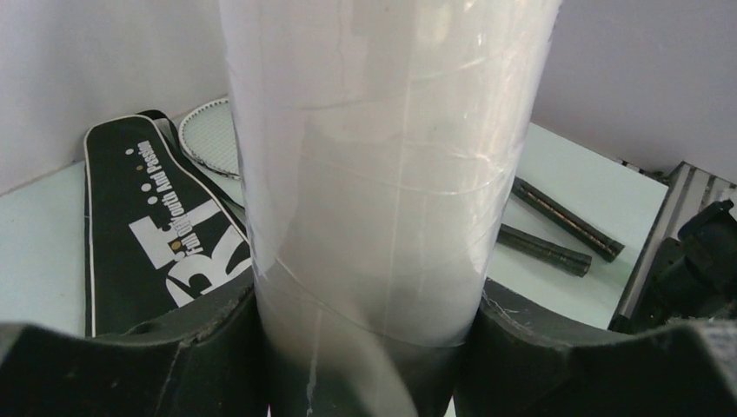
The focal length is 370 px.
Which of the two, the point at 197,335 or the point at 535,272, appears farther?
the point at 535,272

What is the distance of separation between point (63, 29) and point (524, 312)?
0.64m

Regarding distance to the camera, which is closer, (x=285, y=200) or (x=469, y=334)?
(x=285, y=200)

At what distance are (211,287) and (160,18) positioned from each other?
0.43 m

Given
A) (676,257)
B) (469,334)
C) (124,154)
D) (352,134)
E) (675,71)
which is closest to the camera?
(352,134)

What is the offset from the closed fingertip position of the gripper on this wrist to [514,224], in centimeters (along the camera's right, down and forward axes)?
(20.6, 0.4, 38.2)

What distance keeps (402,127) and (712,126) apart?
769mm

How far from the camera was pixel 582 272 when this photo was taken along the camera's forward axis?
467 millimetres

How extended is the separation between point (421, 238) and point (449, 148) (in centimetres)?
1.8

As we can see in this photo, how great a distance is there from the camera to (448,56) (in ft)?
0.19

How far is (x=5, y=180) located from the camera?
51.7 centimetres

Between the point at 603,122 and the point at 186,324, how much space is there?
79.9cm

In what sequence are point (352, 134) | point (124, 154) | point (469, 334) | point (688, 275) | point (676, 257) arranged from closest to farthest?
1. point (352, 134)
2. point (469, 334)
3. point (688, 275)
4. point (676, 257)
5. point (124, 154)

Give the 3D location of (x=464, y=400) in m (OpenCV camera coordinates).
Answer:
(0.025, 0.052, 0.100)

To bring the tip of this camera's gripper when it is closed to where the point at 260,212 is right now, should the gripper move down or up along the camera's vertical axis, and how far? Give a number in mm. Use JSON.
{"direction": "up", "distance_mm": 17}

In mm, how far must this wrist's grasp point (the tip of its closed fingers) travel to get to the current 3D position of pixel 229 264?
342

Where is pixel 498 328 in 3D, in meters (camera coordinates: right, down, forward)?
(0.026, 0.024, 0.076)

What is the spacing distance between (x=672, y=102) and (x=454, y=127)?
746 millimetres

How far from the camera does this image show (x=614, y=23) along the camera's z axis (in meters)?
0.60

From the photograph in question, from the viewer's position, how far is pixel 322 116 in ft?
0.20

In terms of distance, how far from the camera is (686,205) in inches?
22.70

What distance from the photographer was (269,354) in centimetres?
9.5

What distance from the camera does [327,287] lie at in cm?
7.4

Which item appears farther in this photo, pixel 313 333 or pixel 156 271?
pixel 156 271

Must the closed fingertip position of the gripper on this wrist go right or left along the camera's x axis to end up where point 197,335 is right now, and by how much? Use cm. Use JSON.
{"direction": "left", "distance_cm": 2.8}

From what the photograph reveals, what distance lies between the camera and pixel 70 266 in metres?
0.44

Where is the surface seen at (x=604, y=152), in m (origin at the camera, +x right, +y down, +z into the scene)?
(0.452, -0.110, 0.718)
